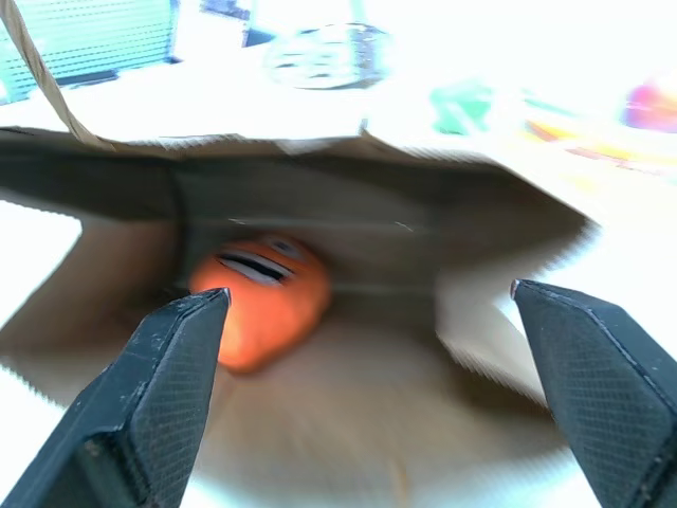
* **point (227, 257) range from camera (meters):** 0.221
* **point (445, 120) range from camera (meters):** 0.459
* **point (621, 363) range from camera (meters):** 0.064
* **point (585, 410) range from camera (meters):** 0.073
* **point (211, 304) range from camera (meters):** 0.090
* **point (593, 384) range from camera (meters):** 0.070
